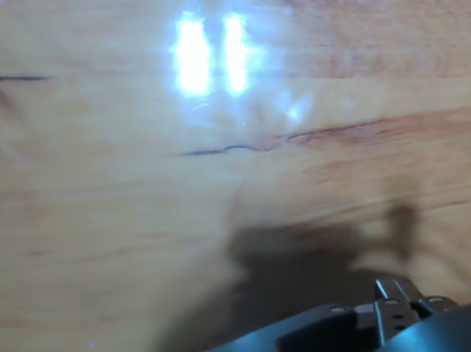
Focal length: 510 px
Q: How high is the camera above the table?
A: 39.8 cm.
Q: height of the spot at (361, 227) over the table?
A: 0.0 cm.
